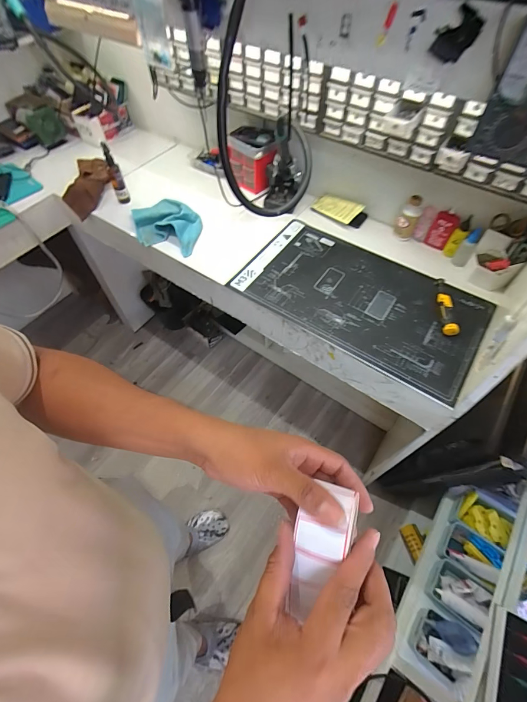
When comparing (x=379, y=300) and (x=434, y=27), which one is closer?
(x=434, y=27)

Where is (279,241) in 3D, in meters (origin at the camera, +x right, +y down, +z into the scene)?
(0.045, -0.305, 0.924)

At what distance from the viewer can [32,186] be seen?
1014 millimetres

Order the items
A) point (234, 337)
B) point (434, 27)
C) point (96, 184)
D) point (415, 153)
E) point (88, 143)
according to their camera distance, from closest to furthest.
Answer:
point (434, 27), point (415, 153), point (96, 184), point (88, 143), point (234, 337)

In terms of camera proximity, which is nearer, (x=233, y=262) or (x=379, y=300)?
(x=379, y=300)

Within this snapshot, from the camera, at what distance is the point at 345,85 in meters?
0.682

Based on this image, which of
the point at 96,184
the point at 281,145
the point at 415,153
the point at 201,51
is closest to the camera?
the point at 201,51

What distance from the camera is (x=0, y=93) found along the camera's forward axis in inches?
41.16

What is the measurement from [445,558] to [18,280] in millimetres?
1951

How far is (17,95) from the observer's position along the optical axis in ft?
3.566

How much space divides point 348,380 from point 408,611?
618mm

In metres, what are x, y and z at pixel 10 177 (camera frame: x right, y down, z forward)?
(-0.773, -0.530, 1.013)

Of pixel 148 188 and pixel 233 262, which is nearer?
pixel 148 188

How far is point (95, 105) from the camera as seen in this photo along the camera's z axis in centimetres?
101.2

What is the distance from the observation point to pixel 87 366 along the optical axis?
370mm

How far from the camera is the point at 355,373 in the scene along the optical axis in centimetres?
78.7

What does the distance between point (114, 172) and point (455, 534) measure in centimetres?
137.7

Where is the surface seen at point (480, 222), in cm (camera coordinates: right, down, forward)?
(52.7, -31.2, 80.5)

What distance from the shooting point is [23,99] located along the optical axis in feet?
3.544

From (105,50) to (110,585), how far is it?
131.0 centimetres

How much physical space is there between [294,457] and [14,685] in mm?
214

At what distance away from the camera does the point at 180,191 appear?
1.060m

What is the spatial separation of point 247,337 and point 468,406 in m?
1.079
